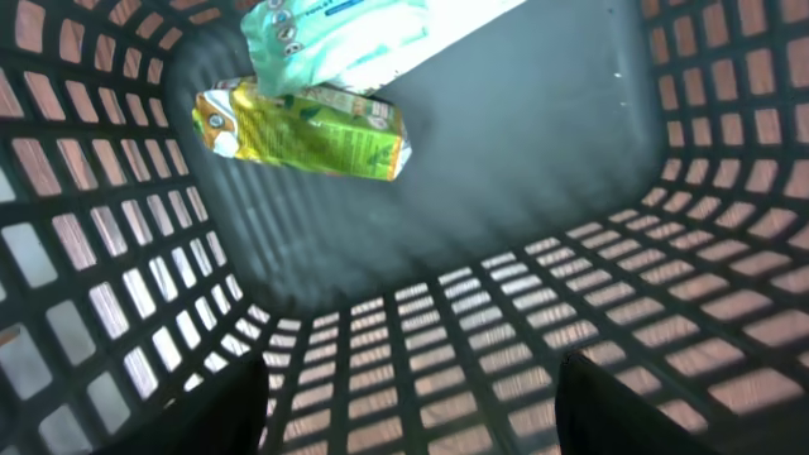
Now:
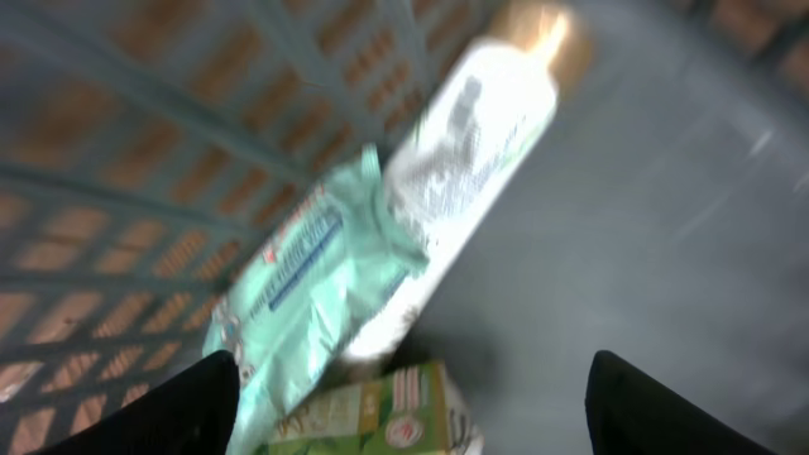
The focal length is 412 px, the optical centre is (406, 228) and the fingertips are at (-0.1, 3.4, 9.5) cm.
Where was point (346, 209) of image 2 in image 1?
out of view
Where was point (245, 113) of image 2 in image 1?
out of view
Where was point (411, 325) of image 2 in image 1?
[384, 85]
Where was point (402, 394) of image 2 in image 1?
[378, 110]
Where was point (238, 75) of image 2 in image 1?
out of view
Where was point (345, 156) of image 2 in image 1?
out of view
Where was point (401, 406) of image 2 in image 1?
[377, 113]
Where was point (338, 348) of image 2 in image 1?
[362, 59]
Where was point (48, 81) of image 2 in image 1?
out of view
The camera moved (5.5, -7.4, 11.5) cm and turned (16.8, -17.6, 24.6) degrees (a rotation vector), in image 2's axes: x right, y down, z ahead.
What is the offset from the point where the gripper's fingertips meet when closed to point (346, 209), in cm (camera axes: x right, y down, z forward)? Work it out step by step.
Match in image 1: out of view, so can't triangulate
Depth by eye: about 17.8 cm
Right of the camera = (x - centre x) * depth / focal length = (346 - 406) * 17.8 / 412 = -2.6 cm
Down from the camera = (y - centre y) * depth / focal length = (209 - 228) * 17.8 / 412 = -0.8 cm
From the fingertips = (right, down, depth) - fingertips = (-2.6, -0.8, 17.8) - (-0.1, 3.4, 9.5) = (-2.5, -4.2, 8.3) cm
If I closed now, would that point be between the fingertips? no
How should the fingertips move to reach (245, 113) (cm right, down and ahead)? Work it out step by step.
Match in image 1: out of view, so can't triangulate
Depth by eye: about 13.4 cm
Right of the camera = (x - centre x) * depth / focal length = (245 - 406) * 13.4 / 412 = -5.2 cm
Down from the camera = (y - centre y) * depth / focal length = (113 - 228) * 13.4 / 412 = -3.7 cm
From the fingertips = (right, down, depth) - fingertips = (-5.2, -3.7, 13.4) - (-0.1, 3.4, 9.5) = (-5.1, -7.1, 3.9) cm
If I closed now, would that point be between the fingertips? no
